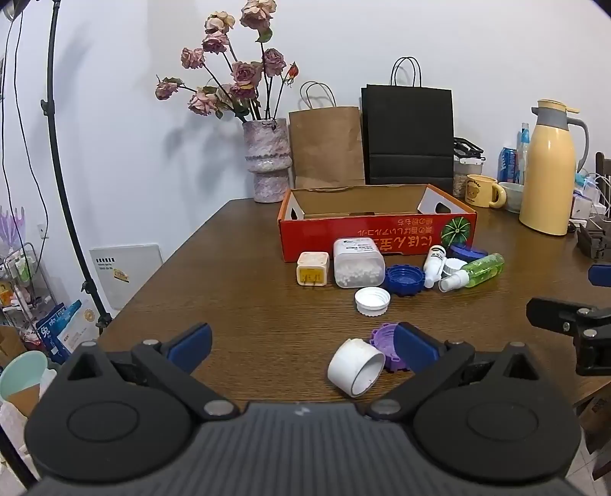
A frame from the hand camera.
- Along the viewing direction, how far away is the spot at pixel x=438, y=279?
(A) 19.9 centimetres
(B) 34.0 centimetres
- (B) 34.0 centimetres
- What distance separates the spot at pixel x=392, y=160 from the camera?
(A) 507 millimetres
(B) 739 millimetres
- (B) 739 millimetres
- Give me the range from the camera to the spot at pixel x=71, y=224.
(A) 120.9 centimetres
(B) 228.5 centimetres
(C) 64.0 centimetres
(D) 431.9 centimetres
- (C) 64.0 centimetres
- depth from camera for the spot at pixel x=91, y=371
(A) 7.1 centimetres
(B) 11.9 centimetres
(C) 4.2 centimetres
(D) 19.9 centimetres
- (A) 7.1 centimetres
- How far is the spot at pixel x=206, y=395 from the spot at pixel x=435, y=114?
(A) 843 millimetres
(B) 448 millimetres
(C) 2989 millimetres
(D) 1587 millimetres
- (A) 843 millimetres
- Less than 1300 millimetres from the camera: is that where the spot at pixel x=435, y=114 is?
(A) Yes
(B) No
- (A) Yes
